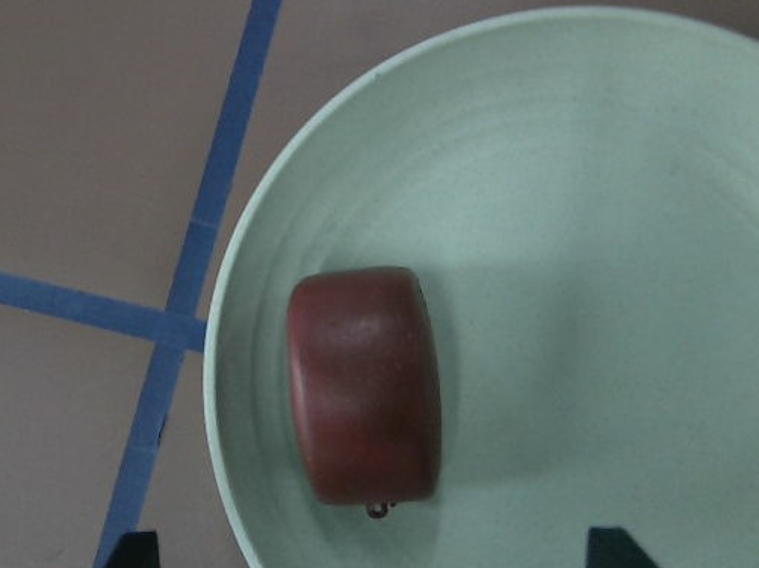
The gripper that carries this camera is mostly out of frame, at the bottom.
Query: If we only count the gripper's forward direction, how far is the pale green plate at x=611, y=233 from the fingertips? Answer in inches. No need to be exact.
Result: 2 inches
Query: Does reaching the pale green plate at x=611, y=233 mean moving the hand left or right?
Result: right
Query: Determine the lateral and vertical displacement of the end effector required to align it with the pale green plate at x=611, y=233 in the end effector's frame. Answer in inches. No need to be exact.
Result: right 3 inches / up 3 inches
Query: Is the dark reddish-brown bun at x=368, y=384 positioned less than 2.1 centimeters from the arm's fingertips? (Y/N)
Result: N
